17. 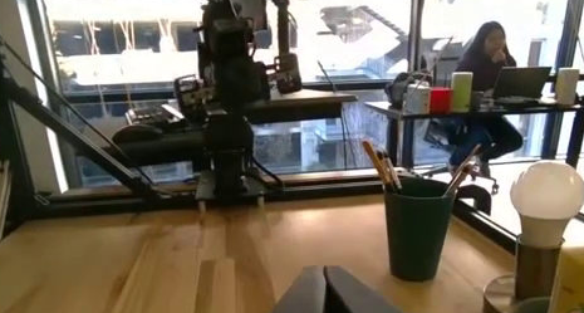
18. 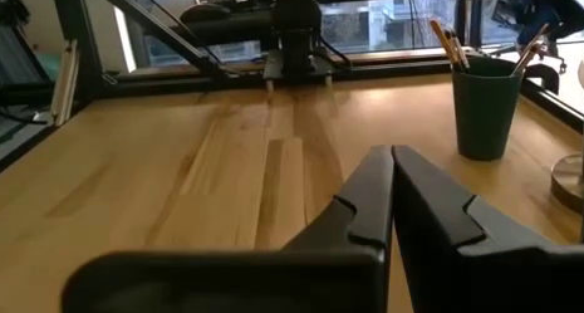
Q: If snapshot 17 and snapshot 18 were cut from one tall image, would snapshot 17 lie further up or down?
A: up
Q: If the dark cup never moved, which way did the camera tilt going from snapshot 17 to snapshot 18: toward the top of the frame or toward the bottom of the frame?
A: toward the bottom of the frame
